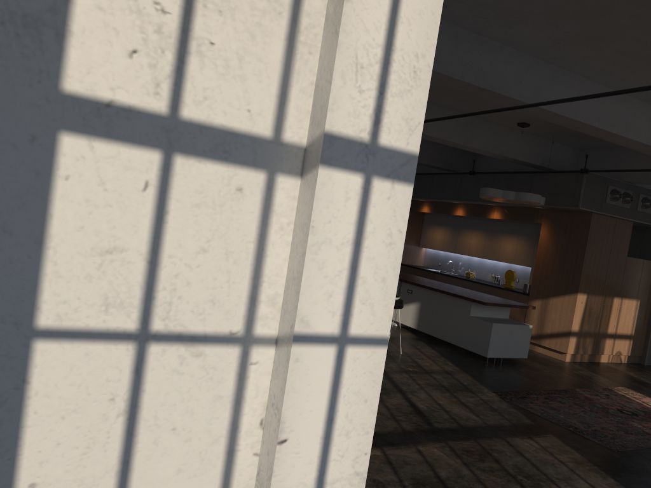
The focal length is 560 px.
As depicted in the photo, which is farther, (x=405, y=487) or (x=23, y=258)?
(x=405, y=487)

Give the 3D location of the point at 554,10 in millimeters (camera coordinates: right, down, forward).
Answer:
(1799, -2165, 4955)

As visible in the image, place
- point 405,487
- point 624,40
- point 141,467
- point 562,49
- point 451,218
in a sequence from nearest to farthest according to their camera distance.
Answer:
point 141,467
point 405,487
point 624,40
point 562,49
point 451,218

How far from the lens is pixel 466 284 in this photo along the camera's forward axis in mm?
12499

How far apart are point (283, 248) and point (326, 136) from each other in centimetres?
43

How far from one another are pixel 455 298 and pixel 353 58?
800 centimetres

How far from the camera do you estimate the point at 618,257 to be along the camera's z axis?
34.1ft

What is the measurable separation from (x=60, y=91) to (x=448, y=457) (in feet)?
13.8

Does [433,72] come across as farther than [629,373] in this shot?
No

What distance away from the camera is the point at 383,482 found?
4128 mm

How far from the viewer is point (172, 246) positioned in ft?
6.07

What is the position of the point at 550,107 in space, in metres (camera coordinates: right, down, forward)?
(2.30, -1.70, 6.43)

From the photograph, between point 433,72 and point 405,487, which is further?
point 433,72

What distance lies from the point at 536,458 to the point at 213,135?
4.48 metres

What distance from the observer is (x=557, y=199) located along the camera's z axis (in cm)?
998

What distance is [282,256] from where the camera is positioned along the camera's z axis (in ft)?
6.72

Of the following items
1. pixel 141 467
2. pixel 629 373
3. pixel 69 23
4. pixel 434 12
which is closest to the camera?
pixel 69 23

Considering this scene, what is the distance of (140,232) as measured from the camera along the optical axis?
1.80 meters

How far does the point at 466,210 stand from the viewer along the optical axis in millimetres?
12745

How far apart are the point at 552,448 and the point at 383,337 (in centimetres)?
405

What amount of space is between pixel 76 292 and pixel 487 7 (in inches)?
182

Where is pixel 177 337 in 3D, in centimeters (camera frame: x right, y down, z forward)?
(-58, 27, 190)

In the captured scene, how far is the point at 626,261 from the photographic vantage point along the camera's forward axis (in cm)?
1054
